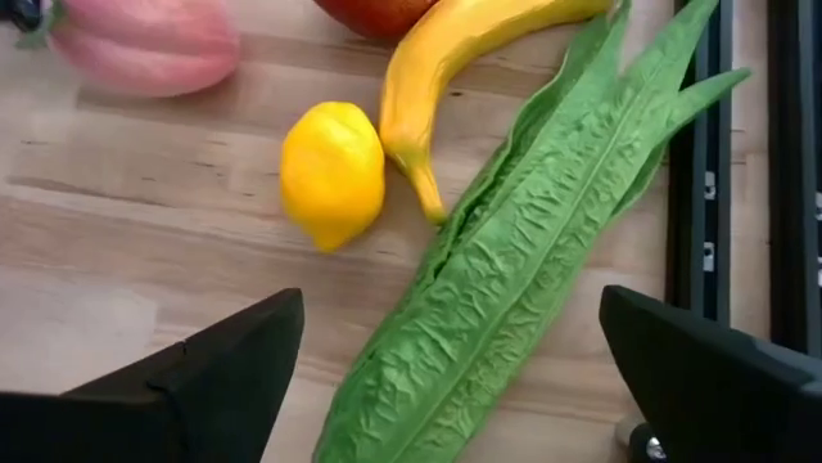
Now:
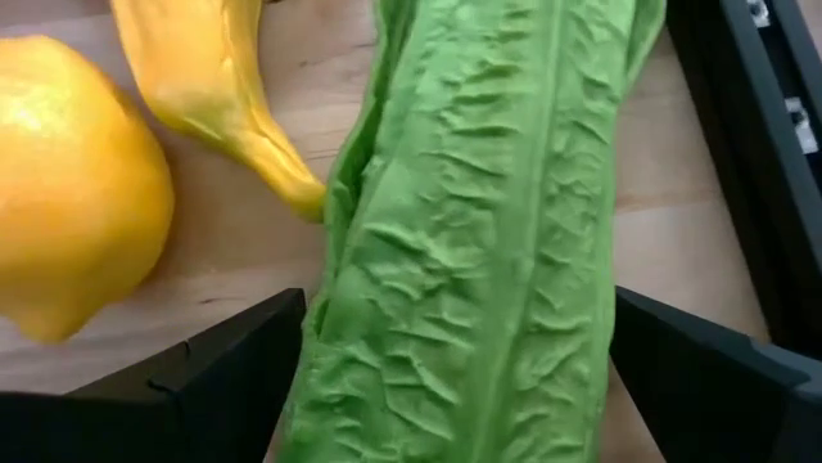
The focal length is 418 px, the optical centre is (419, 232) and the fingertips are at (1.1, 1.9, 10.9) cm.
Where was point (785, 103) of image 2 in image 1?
[704, 243]
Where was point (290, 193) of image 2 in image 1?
[429, 209]
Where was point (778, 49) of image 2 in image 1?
[713, 213]
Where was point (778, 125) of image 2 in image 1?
[696, 253]
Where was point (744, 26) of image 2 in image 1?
[698, 195]
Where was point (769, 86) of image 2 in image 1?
[699, 231]
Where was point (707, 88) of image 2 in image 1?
[675, 220]
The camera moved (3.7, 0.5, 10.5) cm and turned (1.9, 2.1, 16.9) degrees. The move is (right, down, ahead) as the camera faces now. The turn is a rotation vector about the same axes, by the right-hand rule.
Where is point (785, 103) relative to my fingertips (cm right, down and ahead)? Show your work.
Same point in image 1: (704, 243)
Lens distortion: small
Corrected for the turn = (704, 243) rotated by (-1.9, -2.1, -16.9) degrees = (675, 177)
Disparity in x = 675 - 785 = -110 px
Pixels from centre = 675 - 419 = 256 px
Depth = (focal length × move right - pixels from centre × move ahead) / disparity = (418 × 3.7 - 256 × 10.5) / (-110) = (1546.6 - 2688) / (-110) = -1141.4 / (-110) = 10.4 cm
Right of the camera = (x - centre x) × depth / focal length = (785 - 419) × 10.4 / 418 = 9.1 cm
Down from the camera = (y - centre y) × depth / focal length = (103 - 232) × 10.4 / 418 = -3.2 cm
From the fingertips = (right, down, depth) - fingertips = (9.1, -3.2, 10.4) - (1.1, 1.9, 10.9) = (8.0, -5.1, -0.5) cm
Between the fingers? no
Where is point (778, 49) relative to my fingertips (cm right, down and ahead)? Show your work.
Same point in image 1: (713, 213)
Lens distortion: small
Corrected for the turn = (713, 213) rotated by (-1.9, -2.1, -16.9) degrees = (674, 147)
Disparity in x = 674 - 778 = -104 px
Pixels from centre = 674 - 419 = 255 px
Depth = (focal length × move right - pixels from centre × move ahead) / disparity = (418 × 3.7 - 255 × 10.5) / (-104) = (1546.6 - 2677.5) / (-104) = -1130.9 / (-104) = 10.9 cm
Right of the camera = (x - centre x) × depth / focal length = (778 - 419) × 10.9 / 418 = 9.4 cm
Down from the camera = (y - centre y) × depth / focal length = (49 - 232) × 10.9 / 418 = -4.8 cm
From the fingertips = (right, down, depth) - fingertips = (9.4, -4.8, 10.9) - (1.1, 1.9, 10.9) = (8.3, -6.7, 0.0) cm
Between the fingers? no
